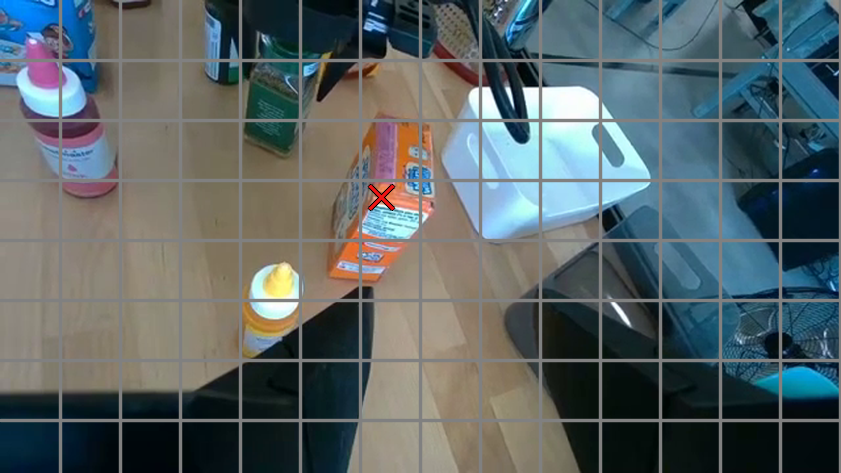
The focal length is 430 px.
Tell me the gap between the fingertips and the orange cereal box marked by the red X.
6.1 in
